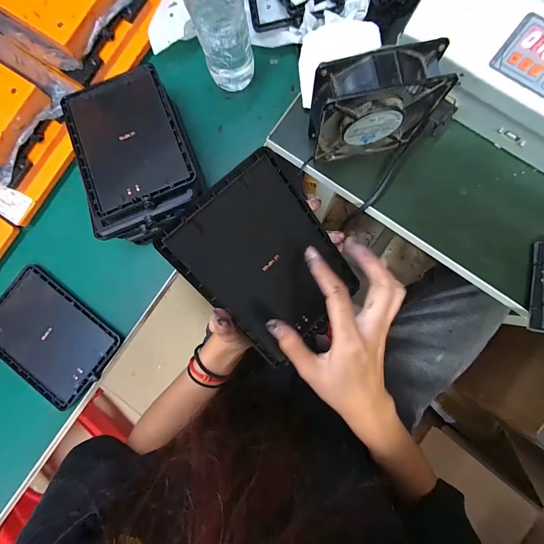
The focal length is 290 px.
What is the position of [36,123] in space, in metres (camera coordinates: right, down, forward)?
(-0.289, -0.182, 0.351)

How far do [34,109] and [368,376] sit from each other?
47.8cm

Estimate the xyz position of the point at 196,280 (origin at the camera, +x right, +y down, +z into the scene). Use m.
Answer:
(-0.060, 0.007, 0.226)

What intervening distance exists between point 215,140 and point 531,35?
338 mm

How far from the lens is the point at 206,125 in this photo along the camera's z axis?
1.270 ft

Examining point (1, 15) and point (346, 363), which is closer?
point (346, 363)

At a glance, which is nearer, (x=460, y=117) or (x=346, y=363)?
(x=346, y=363)

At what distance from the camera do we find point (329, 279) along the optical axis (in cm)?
22.9

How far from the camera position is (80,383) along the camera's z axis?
14.75 inches

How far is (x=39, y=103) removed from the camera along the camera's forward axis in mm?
350

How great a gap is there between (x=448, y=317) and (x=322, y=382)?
0.33 meters

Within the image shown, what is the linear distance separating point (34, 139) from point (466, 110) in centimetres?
52.8

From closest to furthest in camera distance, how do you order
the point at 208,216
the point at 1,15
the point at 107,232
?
the point at 208,216 < the point at 107,232 < the point at 1,15

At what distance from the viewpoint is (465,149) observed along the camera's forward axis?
351 millimetres

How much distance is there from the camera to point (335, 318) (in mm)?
229

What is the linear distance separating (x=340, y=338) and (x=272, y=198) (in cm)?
12.8

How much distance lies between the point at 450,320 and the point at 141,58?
1.991 feet

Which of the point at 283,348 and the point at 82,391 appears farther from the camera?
the point at 82,391

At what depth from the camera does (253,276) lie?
0.824 ft

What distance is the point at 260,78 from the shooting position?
39.0 centimetres

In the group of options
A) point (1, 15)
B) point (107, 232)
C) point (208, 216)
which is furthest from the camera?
point (1, 15)

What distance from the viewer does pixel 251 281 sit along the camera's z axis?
0.25m

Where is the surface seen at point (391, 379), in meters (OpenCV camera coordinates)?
(0.187, 0.168, 0.446)
